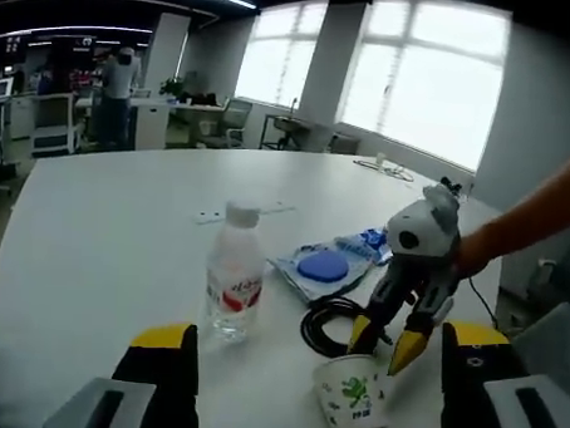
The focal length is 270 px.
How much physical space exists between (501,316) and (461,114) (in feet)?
6.255

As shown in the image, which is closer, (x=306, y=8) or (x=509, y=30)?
(x=509, y=30)

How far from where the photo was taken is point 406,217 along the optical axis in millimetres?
258

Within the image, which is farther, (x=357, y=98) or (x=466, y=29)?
(x=357, y=98)

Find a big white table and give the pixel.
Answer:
[99, 239]

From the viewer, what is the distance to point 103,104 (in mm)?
2014

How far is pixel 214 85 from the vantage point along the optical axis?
4.958m

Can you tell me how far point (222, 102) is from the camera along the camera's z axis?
12.079 feet

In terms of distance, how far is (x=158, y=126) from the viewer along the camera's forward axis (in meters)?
2.847

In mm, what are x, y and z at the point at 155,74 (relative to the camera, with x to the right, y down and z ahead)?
(-2938, -2969, 4681)

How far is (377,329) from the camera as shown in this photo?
0.871 ft

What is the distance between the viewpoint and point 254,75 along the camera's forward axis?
4.092m

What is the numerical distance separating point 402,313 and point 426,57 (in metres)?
2.812

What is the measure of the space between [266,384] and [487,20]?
3.187 meters

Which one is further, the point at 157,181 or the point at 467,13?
the point at 467,13

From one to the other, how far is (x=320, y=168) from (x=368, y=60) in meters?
2.252

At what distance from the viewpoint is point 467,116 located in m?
1.948

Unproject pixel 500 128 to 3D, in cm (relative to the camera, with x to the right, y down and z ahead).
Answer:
(190.6, -78.0, 169.3)
